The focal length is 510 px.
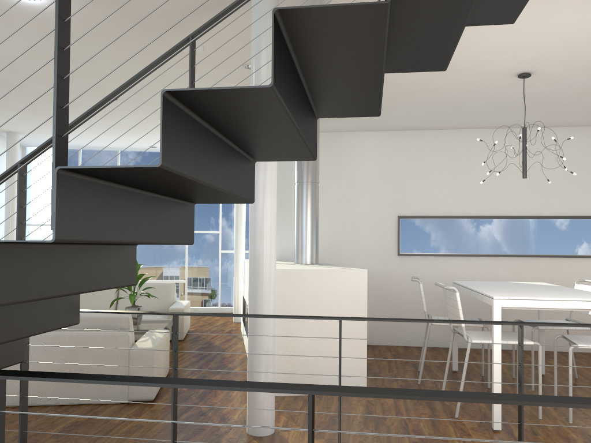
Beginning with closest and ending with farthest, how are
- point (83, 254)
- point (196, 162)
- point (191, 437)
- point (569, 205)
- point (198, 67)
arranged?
1. point (196, 162)
2. point (83, 254)
3. point (191, 437)
4. point (198, 67)
5. point (569, 205)

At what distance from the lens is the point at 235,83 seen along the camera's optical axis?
444 centimetres

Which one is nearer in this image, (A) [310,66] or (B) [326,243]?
(A) [310,66]

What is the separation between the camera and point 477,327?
16.7 feet

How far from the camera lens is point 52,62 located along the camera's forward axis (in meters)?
3.95

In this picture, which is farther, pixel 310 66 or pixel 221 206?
pixel 221 206

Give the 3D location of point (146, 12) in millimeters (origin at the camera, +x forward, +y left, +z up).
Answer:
(3105, 905, 1348)

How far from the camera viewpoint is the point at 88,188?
1277 millimetres

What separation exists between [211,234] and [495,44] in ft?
17.9

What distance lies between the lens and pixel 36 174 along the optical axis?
24.3 ft

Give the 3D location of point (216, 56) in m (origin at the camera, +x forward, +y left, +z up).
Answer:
(3.80, 0.59, 1.33)

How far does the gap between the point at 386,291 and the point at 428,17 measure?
398 cm

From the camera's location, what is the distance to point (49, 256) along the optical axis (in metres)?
1.52

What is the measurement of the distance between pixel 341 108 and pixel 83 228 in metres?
1.01

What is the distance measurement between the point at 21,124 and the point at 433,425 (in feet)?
18.4

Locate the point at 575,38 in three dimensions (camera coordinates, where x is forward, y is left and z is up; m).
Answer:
(2.93, -1.60, 1.12)

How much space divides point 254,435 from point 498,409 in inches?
52.1

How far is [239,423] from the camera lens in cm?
287

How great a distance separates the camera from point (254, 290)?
8.85 feet

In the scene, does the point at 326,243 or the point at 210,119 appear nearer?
the point at 210,119

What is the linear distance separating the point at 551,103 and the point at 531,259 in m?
1.57

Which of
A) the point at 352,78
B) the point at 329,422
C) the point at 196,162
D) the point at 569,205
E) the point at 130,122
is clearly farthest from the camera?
the point at 130,122

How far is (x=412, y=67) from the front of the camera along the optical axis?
6.21ft
